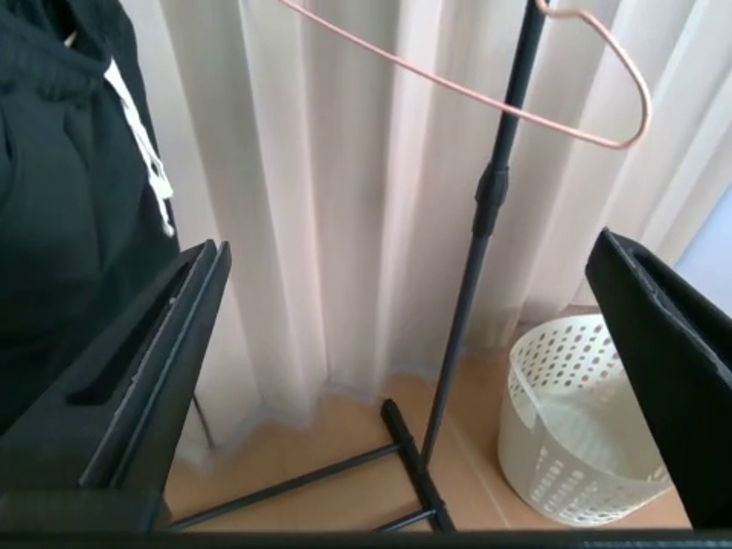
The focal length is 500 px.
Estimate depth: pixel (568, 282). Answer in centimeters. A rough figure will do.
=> 135 centimeters.
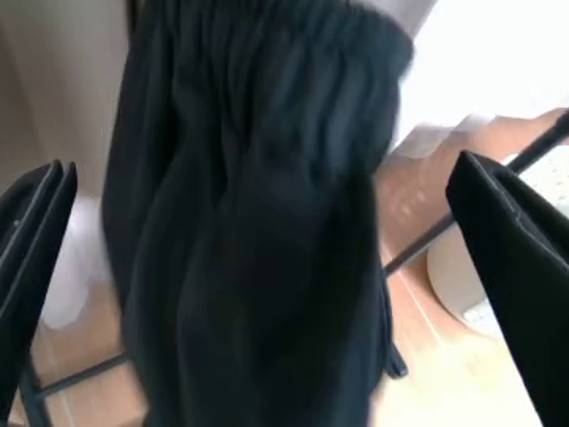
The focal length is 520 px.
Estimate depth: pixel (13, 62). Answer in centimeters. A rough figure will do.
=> 49 centimeters.
